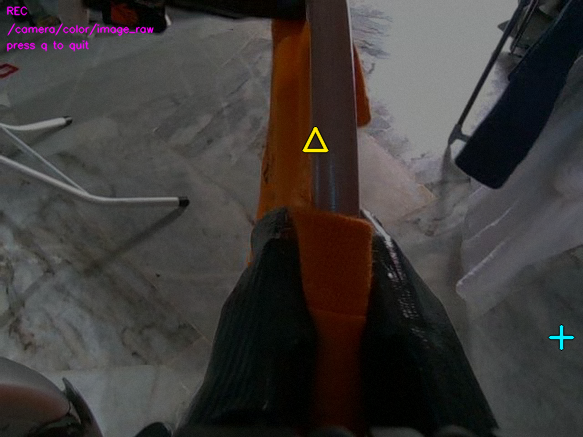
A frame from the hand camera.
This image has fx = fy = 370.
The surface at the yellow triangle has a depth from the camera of 2.9 inches.
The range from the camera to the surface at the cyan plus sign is 32.3 inches.
